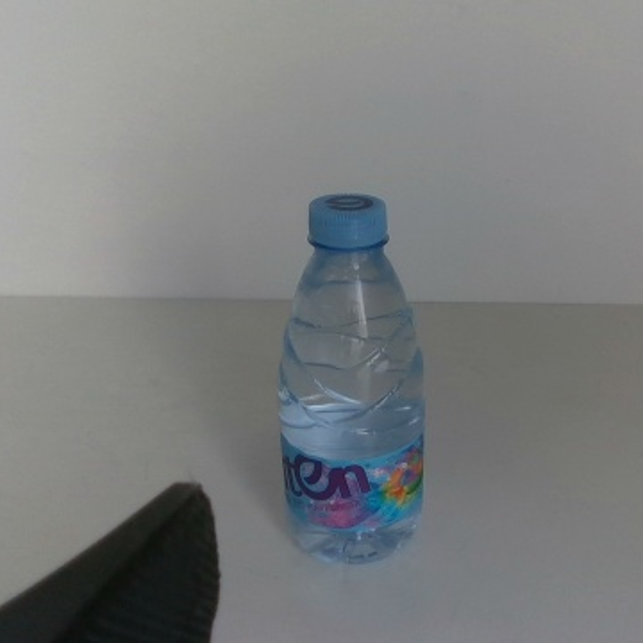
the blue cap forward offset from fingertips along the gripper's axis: 213 millimeters.
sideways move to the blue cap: Left 36 millimeters.
